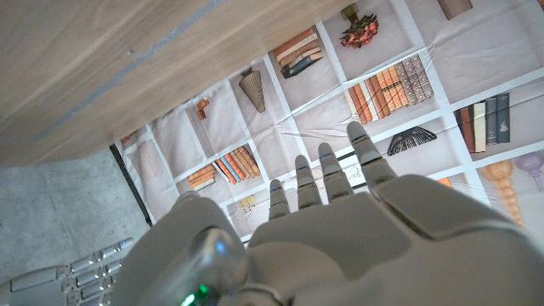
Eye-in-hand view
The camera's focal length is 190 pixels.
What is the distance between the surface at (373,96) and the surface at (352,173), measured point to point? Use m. ~0.205 m
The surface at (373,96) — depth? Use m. ~0.515 m
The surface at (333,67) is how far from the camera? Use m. ~0.537 m
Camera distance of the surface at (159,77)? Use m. ~0.479 m
